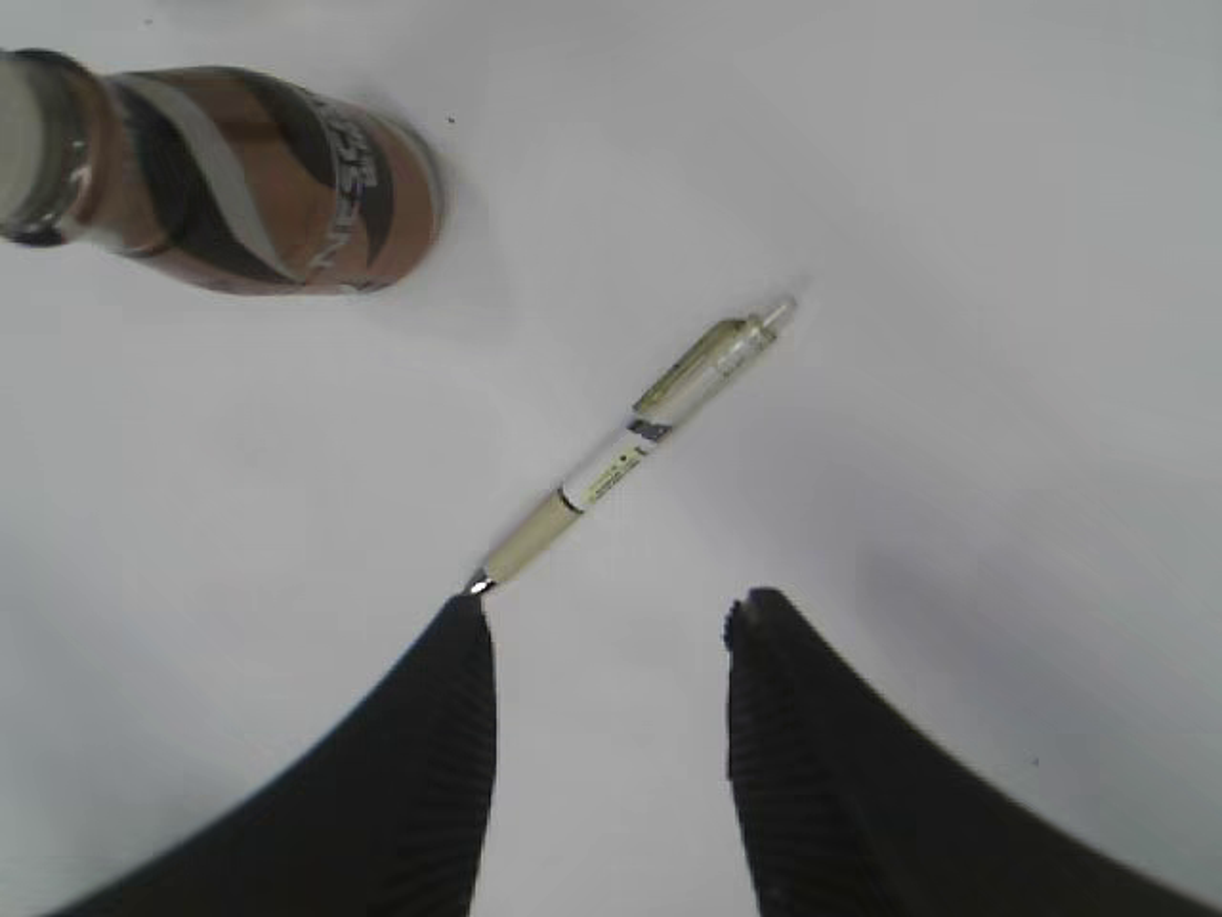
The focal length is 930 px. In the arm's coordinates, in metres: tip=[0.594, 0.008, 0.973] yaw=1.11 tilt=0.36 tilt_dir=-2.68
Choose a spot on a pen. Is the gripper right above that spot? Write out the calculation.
Pen: at (732, 344)
Where the gripper would land: (761, 386)
Error right in the image ≈ -0.009 m
Error up in the image ≈ 0.013 m
Image right, in the arm's axes = (cos(yaw), sin(yaw)) = (cos(1.11), sin(1.11)) = (0.445, 0.896)
Image up, in the arm's axes = (-sin(yaw), cos(yaw)) = (-0.896, 0.445)
Move = error right × image right + error up × image up = -0.009 × (0.445, 0.896) + 0.013 × (-0.896, 0.445) = (-0.016, -0.002) m
Target = tip + move = (0.594, 0.008) + (-0.016, -0.002) = (0.578, 0.006) m
Distance to move = √((-0.016)² + (-0.002)²) = 0.016 m
Lined up (within 0.02 m)? 0.016 < 0.02, so yes
